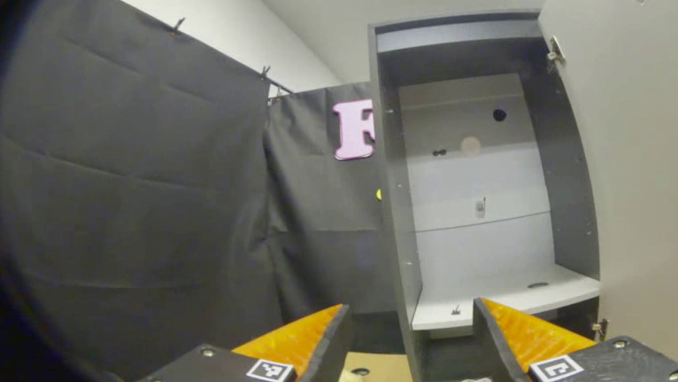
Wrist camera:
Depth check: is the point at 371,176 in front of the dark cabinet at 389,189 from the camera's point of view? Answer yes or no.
no
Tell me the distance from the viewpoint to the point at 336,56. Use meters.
The camera is 2.693 m from the point at 336,56.
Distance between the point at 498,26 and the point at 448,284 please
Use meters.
Somewhere around 0.717 m.
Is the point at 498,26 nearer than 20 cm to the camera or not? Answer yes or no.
no
